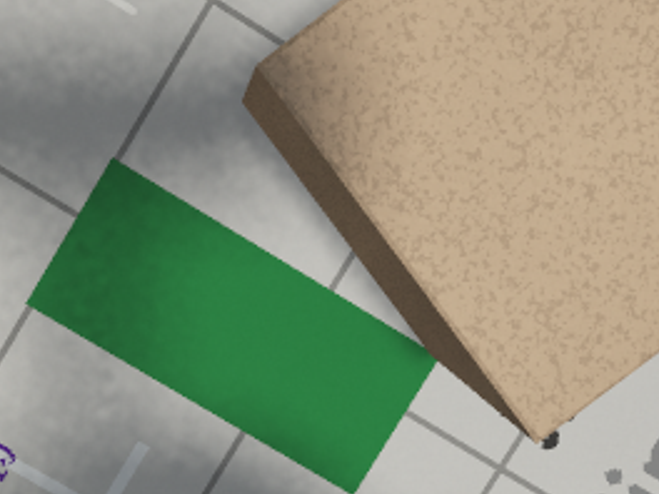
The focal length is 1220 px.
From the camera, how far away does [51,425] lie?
27.3 cm

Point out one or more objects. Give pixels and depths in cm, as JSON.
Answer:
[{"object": "box", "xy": [577, 121], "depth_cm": 18.4}]

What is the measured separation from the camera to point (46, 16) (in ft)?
0.878

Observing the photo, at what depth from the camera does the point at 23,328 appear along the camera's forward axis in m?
0.271

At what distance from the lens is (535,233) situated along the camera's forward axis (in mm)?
185

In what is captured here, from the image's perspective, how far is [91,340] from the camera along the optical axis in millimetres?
273

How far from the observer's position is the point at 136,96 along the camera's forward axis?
0.887 feet

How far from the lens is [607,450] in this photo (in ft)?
0.937
